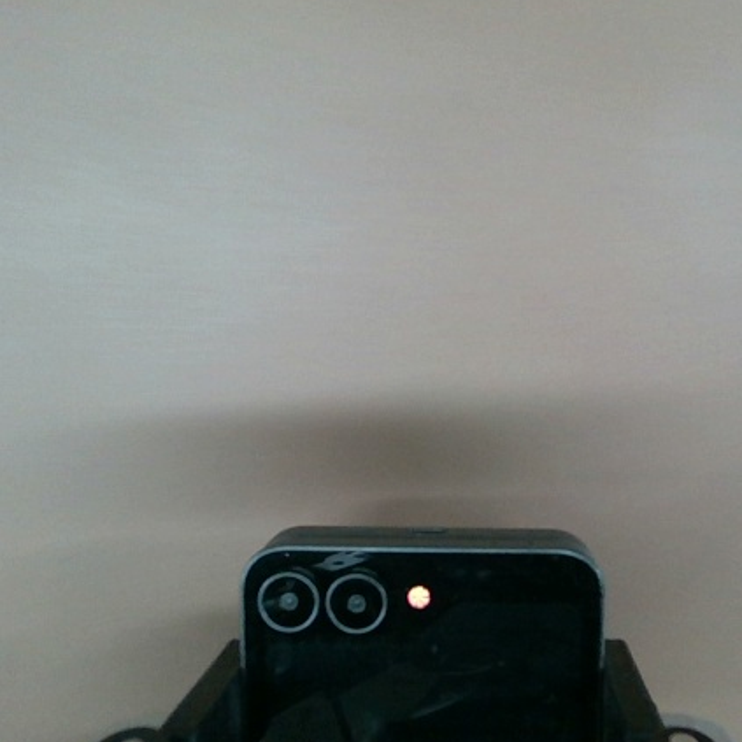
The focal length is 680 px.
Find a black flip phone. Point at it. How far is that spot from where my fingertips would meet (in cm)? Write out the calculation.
Where the fingertips would meet: pixel (425, 666), depth ≈ 16.4 cm
Black flip phone: pixel (421, 660), depth ≈ 13.0 cm
Ahead = object depth - fingertip depth = 13.0 - 16.4 = -3.4 cm
Right of the fingertips ≈ 0.1 cm
Down from the fingertips ≈ -1.4 cm
Total distance = sqrt(ahead^2 + right^2 + down^2) = sqrt((-3.4)^2 + 0.1^2 + (-1.4)^2) = 3.7 cm
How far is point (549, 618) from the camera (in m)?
0.131
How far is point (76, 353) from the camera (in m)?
0.195
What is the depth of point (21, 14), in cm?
18.2
